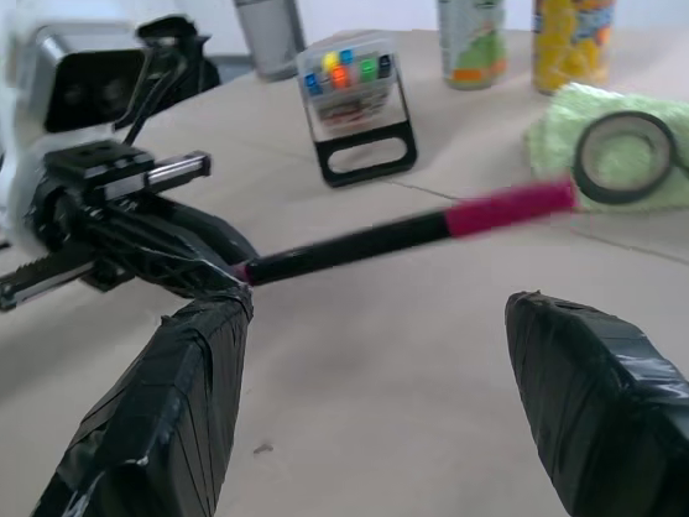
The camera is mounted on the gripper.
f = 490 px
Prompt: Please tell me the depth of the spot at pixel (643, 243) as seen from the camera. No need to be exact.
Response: Looks like 27 centimetres.

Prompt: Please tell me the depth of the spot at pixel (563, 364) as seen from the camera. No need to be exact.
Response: Looks like 8 centimetres.

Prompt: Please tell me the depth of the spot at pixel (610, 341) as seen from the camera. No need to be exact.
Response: Looks like 7 centimetres.

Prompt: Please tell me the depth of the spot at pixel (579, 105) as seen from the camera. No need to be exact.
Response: Looks like 34 centimetres.

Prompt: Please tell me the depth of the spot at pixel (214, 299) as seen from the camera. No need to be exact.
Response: Looks like 10 centimetres.

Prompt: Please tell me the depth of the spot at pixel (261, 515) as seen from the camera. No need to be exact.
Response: Looks like 18 centimetres.

